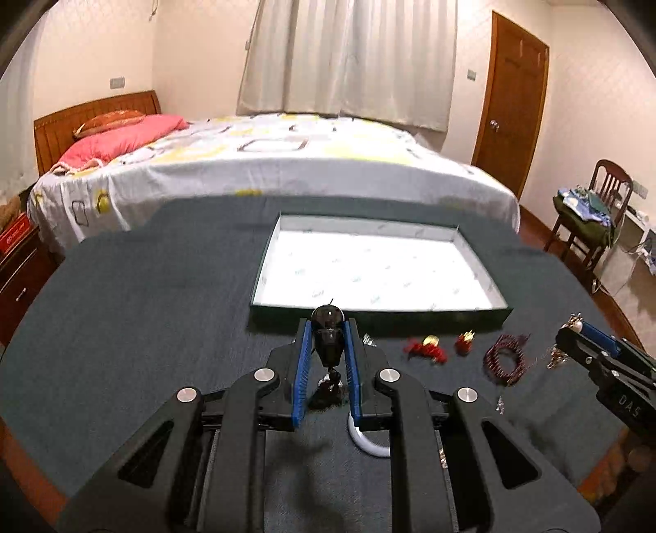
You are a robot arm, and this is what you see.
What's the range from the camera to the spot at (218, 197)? 59.3 centimetres
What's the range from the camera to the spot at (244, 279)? 32.8 centimetres
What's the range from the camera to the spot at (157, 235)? 39.5 centimetres
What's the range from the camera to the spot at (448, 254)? 41.0 centimetres
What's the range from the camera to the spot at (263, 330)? 26.5 centimetres
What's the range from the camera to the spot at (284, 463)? 15.6 centimetres
